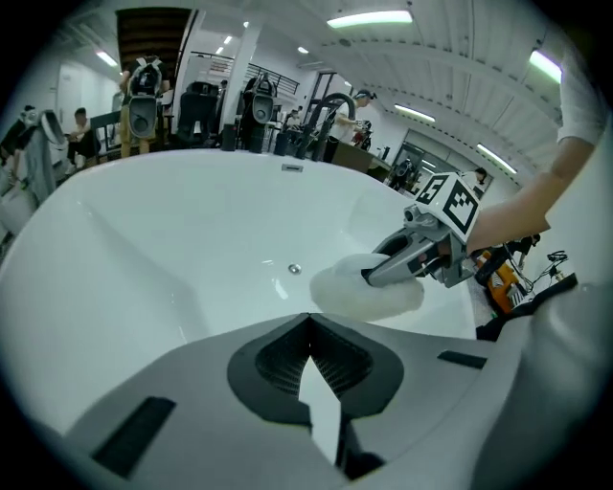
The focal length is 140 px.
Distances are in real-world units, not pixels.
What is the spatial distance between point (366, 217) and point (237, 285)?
926 mm

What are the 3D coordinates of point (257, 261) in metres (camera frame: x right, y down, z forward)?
(-0.230, 0.074, 0.633)

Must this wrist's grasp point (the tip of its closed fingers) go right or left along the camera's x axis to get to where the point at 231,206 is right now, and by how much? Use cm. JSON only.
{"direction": "left", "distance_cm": 26.9}

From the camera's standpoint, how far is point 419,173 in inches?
165.61

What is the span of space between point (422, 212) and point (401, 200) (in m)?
0.86

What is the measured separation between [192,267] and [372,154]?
1.66 metres

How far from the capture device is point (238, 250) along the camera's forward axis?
55.1 cm

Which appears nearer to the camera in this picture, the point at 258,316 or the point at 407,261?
the point at 407,261

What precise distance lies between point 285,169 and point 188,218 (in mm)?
388

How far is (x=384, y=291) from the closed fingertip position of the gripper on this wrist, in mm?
121

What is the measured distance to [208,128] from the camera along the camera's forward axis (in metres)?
1.45

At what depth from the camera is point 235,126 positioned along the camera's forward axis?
0.33 meters

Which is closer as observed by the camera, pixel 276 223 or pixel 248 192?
pixel 248 192

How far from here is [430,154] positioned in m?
3.73

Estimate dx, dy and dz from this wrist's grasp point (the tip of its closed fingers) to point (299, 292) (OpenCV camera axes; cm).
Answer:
(-4.4, 14.4, 48.1)

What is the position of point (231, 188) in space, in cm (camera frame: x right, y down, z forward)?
(-24.9, -18.7, 42.0)

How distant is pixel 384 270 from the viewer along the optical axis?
7.32 inches

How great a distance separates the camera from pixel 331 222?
933 millimetres

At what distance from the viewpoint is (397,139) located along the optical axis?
164.98 inches

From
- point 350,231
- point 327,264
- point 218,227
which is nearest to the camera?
point 218,227

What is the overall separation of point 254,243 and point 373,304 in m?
0.53

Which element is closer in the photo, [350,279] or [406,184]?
[350,279]

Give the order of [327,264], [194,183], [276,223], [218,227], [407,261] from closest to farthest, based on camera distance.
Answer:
[407,261] → [194,183] → [218,227] → [276,223] → [327,264]

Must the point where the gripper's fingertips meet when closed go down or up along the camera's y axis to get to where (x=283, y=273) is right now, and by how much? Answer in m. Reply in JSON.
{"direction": "down", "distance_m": 0.073}

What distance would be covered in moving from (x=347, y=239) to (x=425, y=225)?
2.791ft

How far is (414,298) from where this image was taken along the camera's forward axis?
17.8 cm

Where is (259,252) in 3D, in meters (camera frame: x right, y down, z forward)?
(-0.221, 0.030, 0.633)
